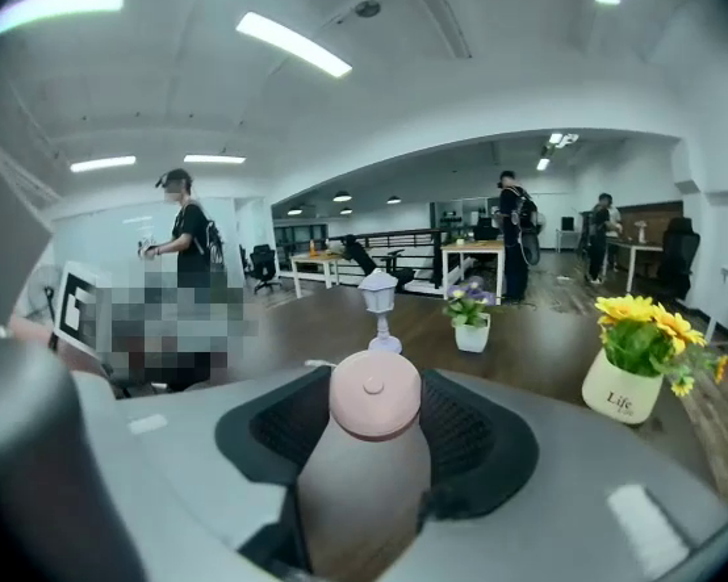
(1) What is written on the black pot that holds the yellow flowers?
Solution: The pot is cream, not black; it says "Life".
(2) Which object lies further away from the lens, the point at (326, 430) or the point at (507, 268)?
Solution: the point at (507, 268)
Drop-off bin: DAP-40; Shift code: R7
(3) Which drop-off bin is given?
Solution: DAP-40
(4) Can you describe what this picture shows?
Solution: A gripper holds a round pink object over a dark table with potted flowers and a small lamp-post ornament, while people stand in the large office-like room behind.
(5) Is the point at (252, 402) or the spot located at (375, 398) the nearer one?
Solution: the point at (252, 402)
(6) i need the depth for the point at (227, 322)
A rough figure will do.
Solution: 0.18 m
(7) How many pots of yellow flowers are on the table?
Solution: There is one pot of yellow flowers.
